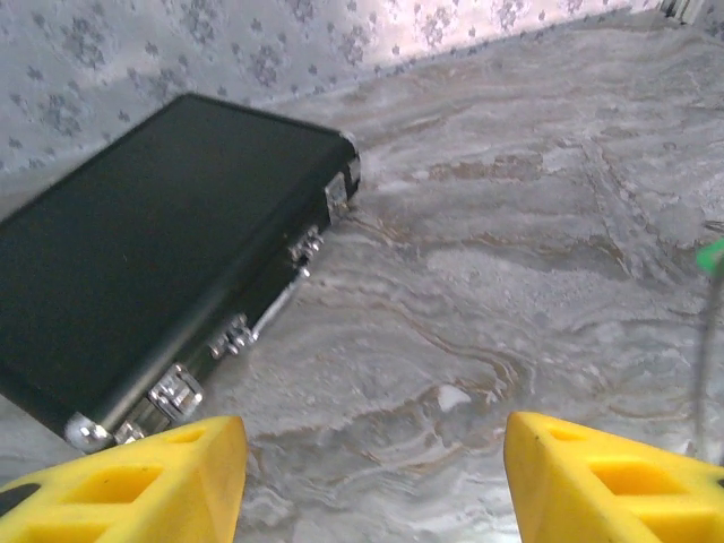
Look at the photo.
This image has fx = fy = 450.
what is distance of the thin grey shank @ (704,362) to the camera
[centimeters]
Around 31.3 cm
Do you think point (487,284) or point (265,89) is closer to the camera?
Point (487,284)
Camera distance of point (233,182), in centimeters?
Around 34.7 cm
distance camera point (623,252)
[centimeters]
Around 37.6 cm
Which is nearer to us in this shot, point (258,31) or point (656,190)?
Point (656,190)
Is point (694,169) out past 100 cm from the camera? Write 1 for yes and 0 for no.
0
